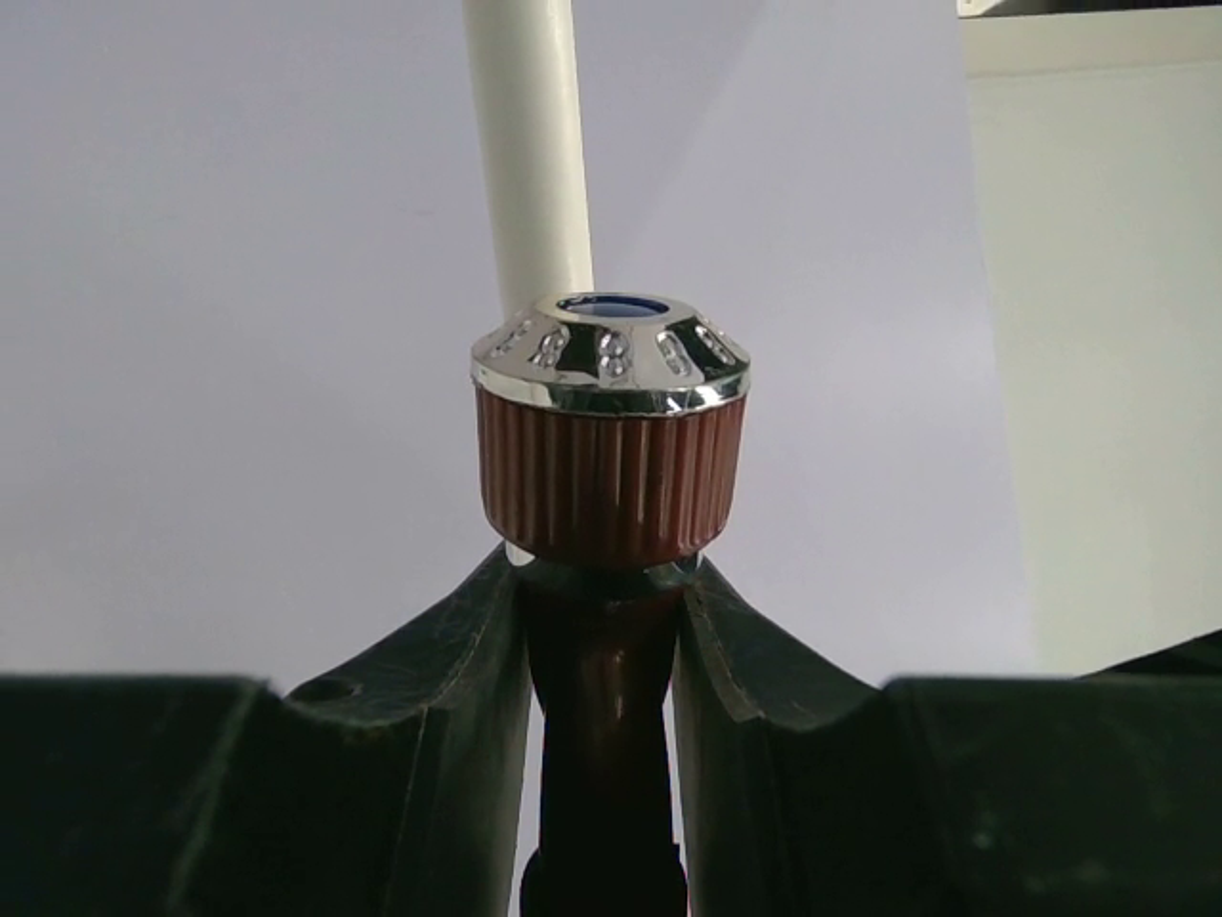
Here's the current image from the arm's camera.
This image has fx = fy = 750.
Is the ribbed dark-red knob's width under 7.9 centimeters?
yes
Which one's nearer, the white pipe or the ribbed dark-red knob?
the ribbed dark-red knob
